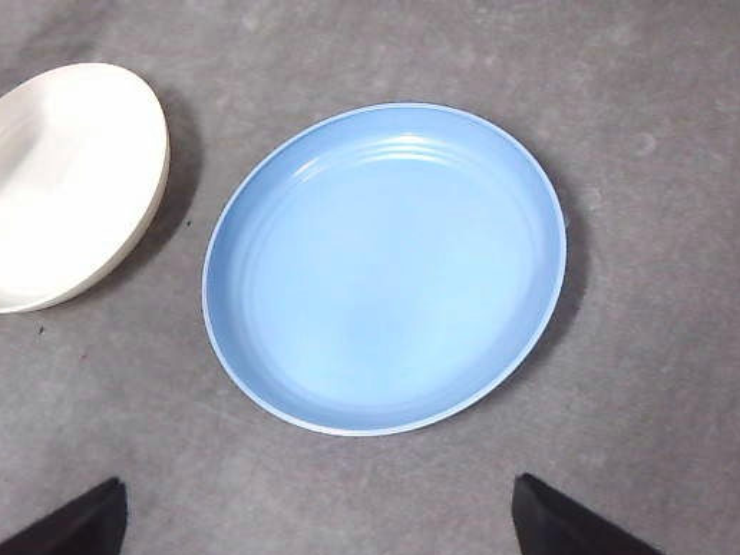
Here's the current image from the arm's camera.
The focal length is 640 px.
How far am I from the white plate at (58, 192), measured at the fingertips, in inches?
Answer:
16.3 in
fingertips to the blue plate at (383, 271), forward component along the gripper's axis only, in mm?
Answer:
254 mm
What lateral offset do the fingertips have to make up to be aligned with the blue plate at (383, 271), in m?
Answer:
right 0.036 m
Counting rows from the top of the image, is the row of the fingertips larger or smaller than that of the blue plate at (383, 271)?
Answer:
larger
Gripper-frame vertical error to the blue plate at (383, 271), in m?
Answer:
down 0.024 m
